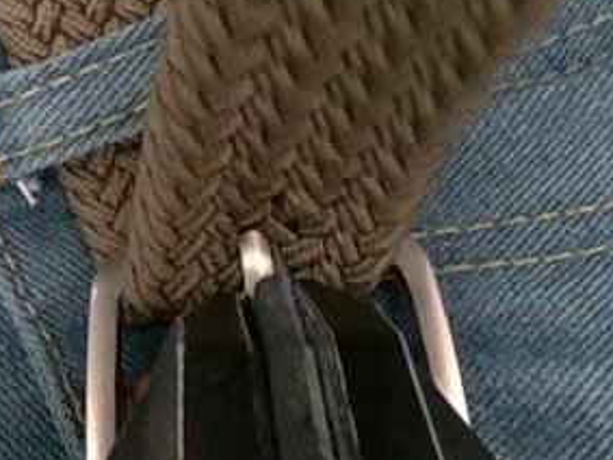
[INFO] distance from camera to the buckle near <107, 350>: 9.2 cm
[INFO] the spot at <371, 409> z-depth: 6.8 cm
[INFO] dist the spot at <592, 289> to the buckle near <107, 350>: 5.8 cm
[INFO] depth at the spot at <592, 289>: 10.8 cm
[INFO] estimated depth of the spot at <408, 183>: 8.6 cm
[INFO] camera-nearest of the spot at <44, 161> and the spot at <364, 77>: The spot at <364, 77>
